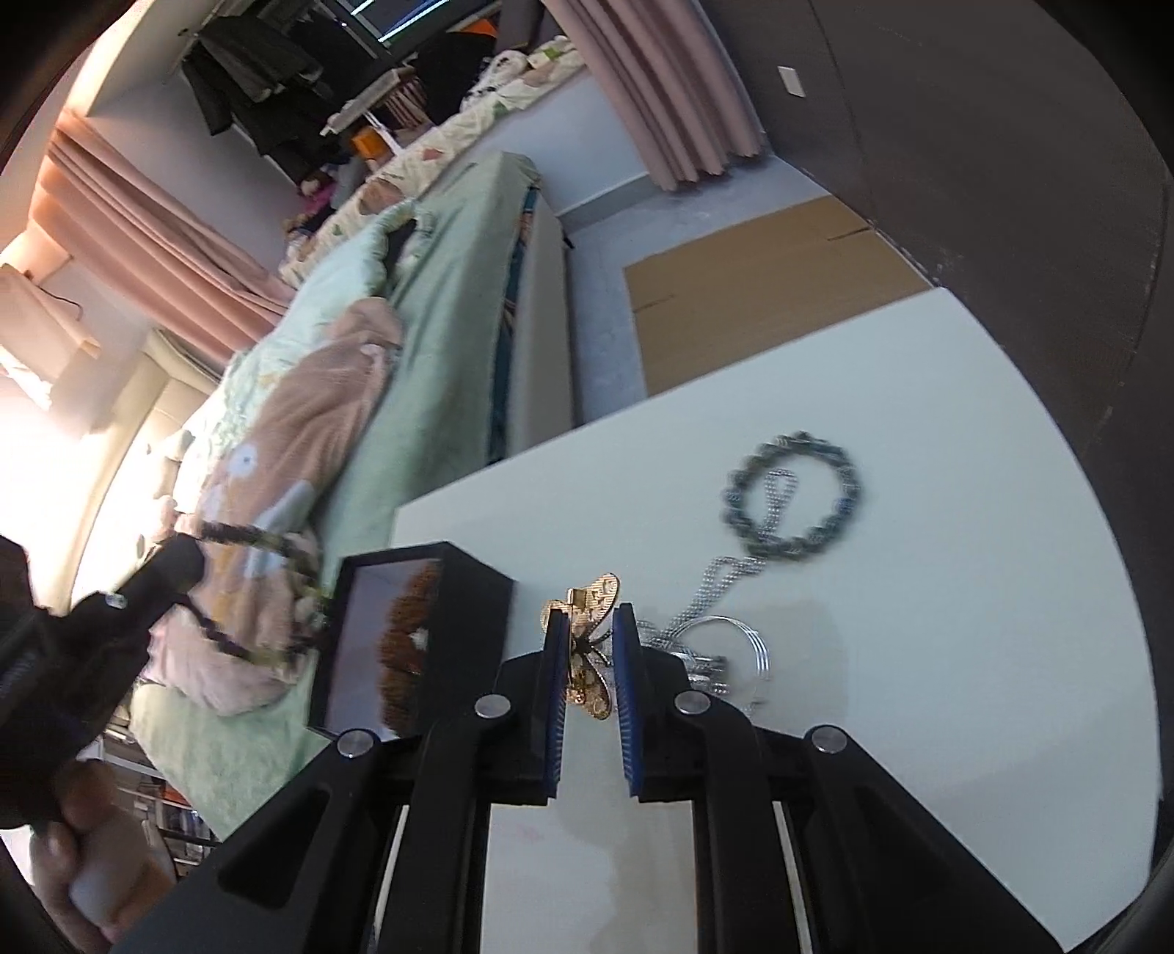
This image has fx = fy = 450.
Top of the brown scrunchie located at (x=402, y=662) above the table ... 0.069 m.
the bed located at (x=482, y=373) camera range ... 0.587 m.
